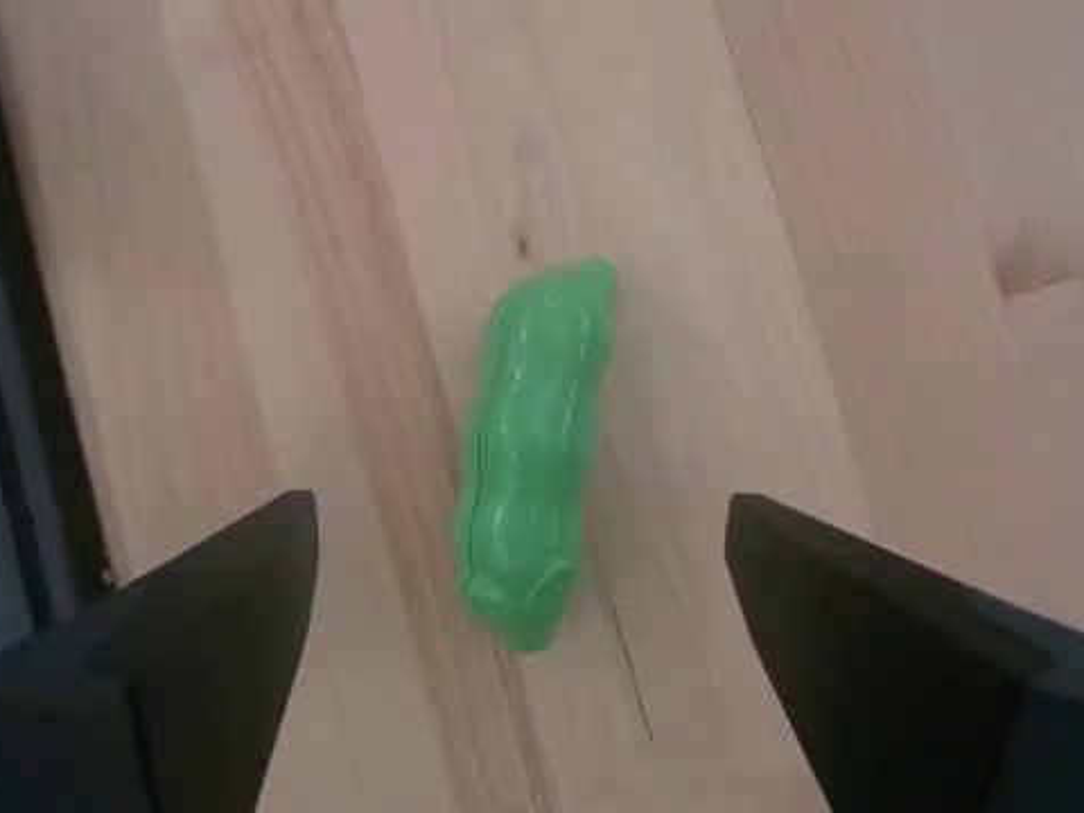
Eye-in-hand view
Prompt: How long is the green pod at pixel x=529, y=427 from one end to the other? A rough figure will do.
Response: Approx. 3 inches

Prompt: How wide does the hand have to open to take the green pod at pixel x=529, y=427? A rough figure will do.
Response: Approx. 1 inch

